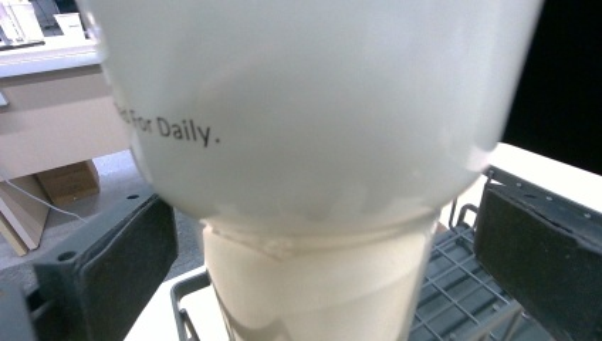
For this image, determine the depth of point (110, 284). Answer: Somewhere near 0.063m.
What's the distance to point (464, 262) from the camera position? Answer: Depth: 0.238m.
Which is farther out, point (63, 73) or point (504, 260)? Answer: The farther one is point (63, 73).
